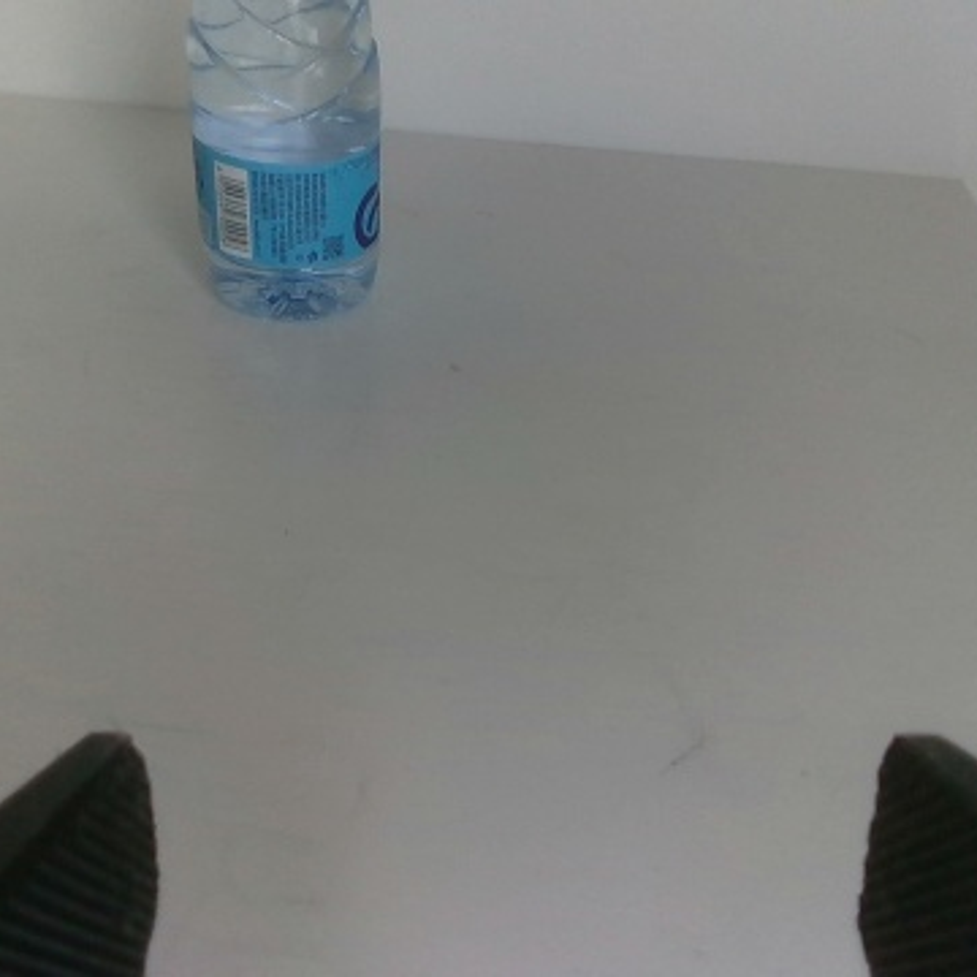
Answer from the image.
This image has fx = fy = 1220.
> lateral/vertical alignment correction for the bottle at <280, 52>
Roughly 0.064 metres left and 0.069 metres up.
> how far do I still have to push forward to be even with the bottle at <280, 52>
0.329 metres in the pointing direction.
